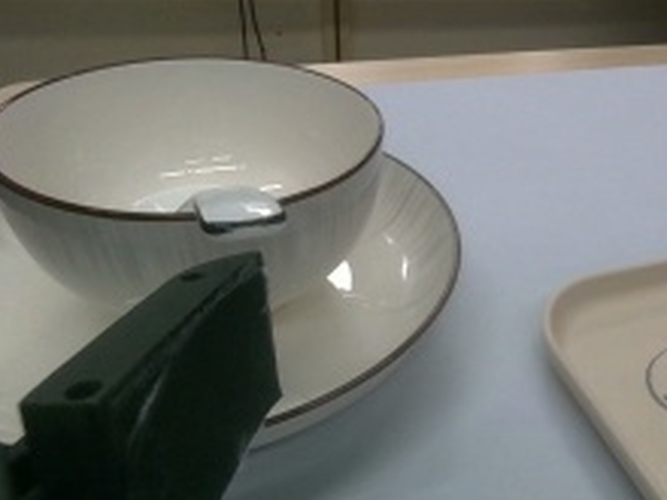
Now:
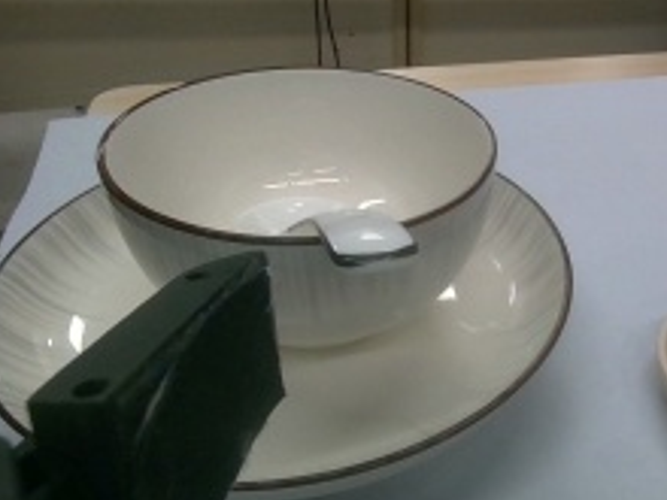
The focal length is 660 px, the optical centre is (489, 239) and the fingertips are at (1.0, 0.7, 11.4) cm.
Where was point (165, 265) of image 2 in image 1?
[49, 247]
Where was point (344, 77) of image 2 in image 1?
[239, 67]
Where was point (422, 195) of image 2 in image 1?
[315, 177]
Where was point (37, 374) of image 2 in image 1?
out of view
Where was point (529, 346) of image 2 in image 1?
[415, 319]
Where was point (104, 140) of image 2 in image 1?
out of view
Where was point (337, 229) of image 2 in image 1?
[213, 203]
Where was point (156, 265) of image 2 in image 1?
[41, 247]
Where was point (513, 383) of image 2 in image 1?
[392, 349]
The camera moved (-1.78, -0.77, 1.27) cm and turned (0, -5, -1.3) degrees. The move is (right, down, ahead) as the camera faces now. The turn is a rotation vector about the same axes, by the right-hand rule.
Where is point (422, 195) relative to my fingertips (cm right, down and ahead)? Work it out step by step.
Match in image 1: (315, 177)
Lens distortion: small
With the camera's turn undone = (315, 177) rotated by (0, 5, 1.3) degrees = (377, 175)
Disparity in x = 377 − 422 = -45 px
Pixels from centre = 377 − 489 = -112 px
Depth = (focal length × move right − pixels from centre × move ahead) ÷ disparity = (660 × (-1.78) − (-112) × 1.27) ÷ (-45) = (-1174.8 − (-142.24)) ÷ (-45) = -1032.56 ÷ (-45) = 22.9 cm
Right of the camera = (x − centre x) × depth ÷ focal length = (422 − 489) × 22.9 ÷ 660 = -2.3 cm
Down from the camera = (y − centre y) × depth ÷ focal length = (195 − 239) × 22.9 ÷ 660 = -1.5 cm
Offset = (right, down, depth) − fingertips = (-2.3, -1.5, 22.9) − (1.0, 0.7, 11.4) = (-3.3, -2.2, 11.5) cm
Between the fingers? no
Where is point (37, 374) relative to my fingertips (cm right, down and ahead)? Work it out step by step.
Match in image 1: out of view, so can't triangulate
Depth by eye ≈ 18.5 cm
Right of the camera = (x − centre x) × depth ÷ focal length = (37 − 489) × 18.5 ÷ 660 = -12.7 cm
Down from the camera = (y − centre y) × depth ÷ focal length = (374 − 239) × 18.5 ÷ 660 = 3.8 cm
Offset = (right, down, depth) − fingertips = (-12.7, 3.8, 18.5) − (1.0, 0.7, 11.4) = (-13.7, 3.1, 7.1) cm
Between the fingers? no
